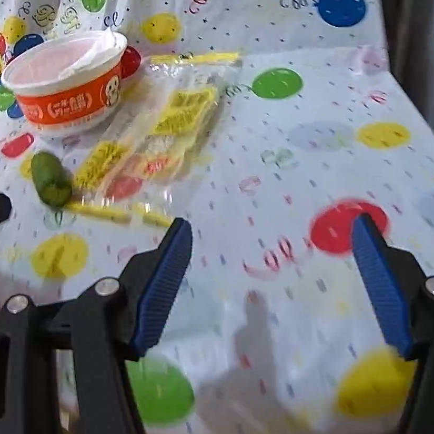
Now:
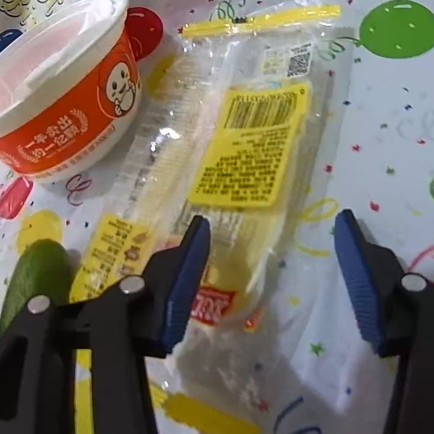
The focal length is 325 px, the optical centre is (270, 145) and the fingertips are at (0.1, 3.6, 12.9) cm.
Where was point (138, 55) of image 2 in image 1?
[122, 75]
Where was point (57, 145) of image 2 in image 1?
[71, 110]
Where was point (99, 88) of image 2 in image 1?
[103, 86]
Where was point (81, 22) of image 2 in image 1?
[90, 45]
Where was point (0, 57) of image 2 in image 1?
[32, 49]
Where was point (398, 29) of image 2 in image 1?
[275, 84]
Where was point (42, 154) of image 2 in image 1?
[60, 113]
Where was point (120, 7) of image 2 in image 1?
[121, 43]
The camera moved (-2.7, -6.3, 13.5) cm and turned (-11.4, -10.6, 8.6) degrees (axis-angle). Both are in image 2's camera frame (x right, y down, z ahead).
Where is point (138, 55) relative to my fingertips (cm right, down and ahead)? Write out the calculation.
In image 1: (122, 75)
Lens distortion: too large to triangulate
Depth by eye: about 23.3 cm
Right of the camera: about -10.3 cm
Down from the camera: about -7.0 cm
Offset = (right, down, depth) - fingertips = (-10.3, -7.0, 23.3) - (0.1, 3.6, 12.9) = (-10.4, -10.6, 10.4) cm
Between the fingers? no
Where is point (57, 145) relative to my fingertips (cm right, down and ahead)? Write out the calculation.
In image 1: (71, 110)
Lens distortion: too large to triangulate
Depth by eye: about 15.0 cm
Right of the camera: about -11.7 cm
Down from the camera: about 0.0 cm
Offset = (right, down, depth) - fingertips = (-11.7, 0.0, 15.0) - (0.1, 3.6, 12.9) = (-11.8, -3.6, 2.1) cm
Between the fingers? no
